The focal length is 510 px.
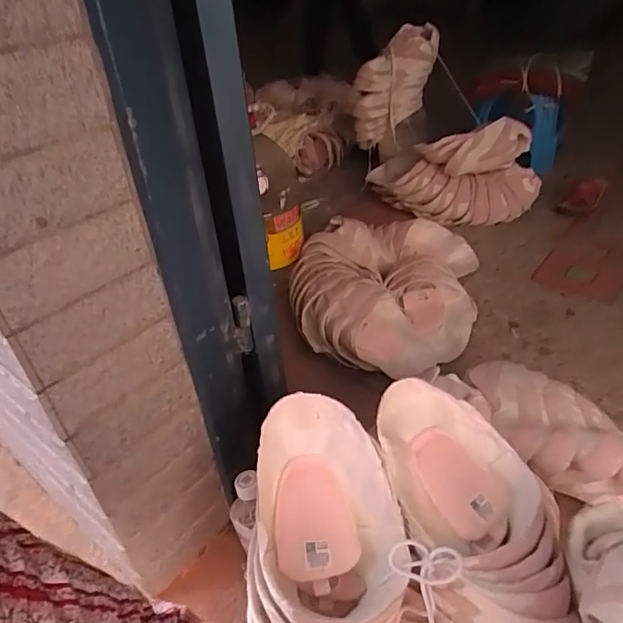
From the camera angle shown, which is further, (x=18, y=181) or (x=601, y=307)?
(x=601, y=307)

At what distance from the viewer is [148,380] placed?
21.35 inches

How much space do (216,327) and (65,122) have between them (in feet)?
0.822

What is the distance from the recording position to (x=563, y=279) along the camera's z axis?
126.5 cm

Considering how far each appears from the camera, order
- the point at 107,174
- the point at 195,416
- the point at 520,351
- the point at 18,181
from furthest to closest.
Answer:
the point at 520,351 > the point at 195,416 > the point at 107,174 > the point at 18,181

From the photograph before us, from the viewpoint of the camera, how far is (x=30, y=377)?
1.443 feet

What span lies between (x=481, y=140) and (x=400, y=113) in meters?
0.323

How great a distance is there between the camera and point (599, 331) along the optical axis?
1.086 m

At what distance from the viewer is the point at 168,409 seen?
22.66 inches

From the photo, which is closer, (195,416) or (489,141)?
(195,416)

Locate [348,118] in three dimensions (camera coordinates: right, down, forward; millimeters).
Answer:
(144, -760, 1995)

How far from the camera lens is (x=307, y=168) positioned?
188.6 cm

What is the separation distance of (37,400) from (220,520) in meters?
0.363

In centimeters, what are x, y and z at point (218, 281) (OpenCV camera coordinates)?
(-10.0, -3.2, 54.5)

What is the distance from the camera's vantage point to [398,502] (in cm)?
50.4

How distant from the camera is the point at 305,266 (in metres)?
1.142

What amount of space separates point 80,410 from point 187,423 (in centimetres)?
14.4

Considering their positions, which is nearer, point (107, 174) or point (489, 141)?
point (107, 174)

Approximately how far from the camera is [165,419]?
0.578m

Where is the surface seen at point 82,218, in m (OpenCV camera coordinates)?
(-0.190, -0.077, 0.419)

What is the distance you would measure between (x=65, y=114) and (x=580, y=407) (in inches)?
28.97

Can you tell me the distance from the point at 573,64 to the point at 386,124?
27.89 inches

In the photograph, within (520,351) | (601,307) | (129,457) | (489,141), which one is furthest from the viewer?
(489,141)
